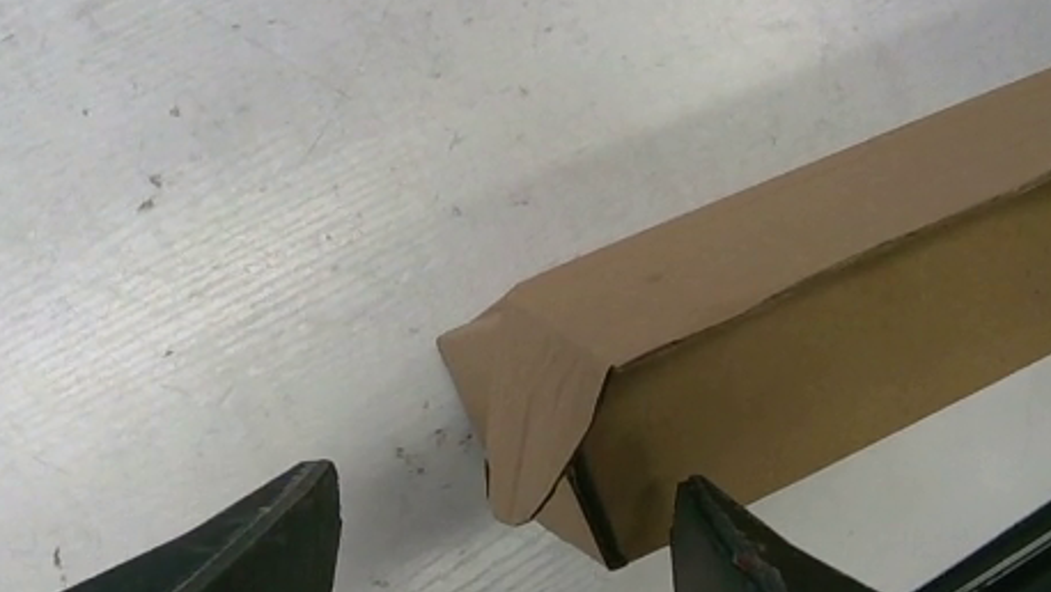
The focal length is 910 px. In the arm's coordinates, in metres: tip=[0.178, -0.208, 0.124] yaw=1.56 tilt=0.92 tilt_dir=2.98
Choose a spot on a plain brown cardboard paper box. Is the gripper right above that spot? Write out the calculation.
Plain brown cardboard paper box: pixel (744, 343)
Where the gripper would land: (441, 452)
Error right in the image ≈ 0.050 m
Error up in the image ≈ 0.027 m
Image right, in the arm's axes = (cos(yaw), sin(yaw)) = (cos(1.56), sin(1.56)) = (0.011, 1.000)
Image up, in the arm's axes = (-sin(yaw), cos(yaw)) = (-1.000, 0.011)
Move = error right · image right + error up · image up = 0.050 · (0.011, 1.000) + 0.027 · (-1.000, 0.011) = (-0.026, 0.050) m
New position = tip + move = (0.178, -0.208) + (-0.026, 0.050) = (0.152, -0.158) m
Length of the move = √((-0.026)² + 0.050²) = 0.056 m
Lined up (within 0.02 m)? 0.056 ≥ 0.02, so no
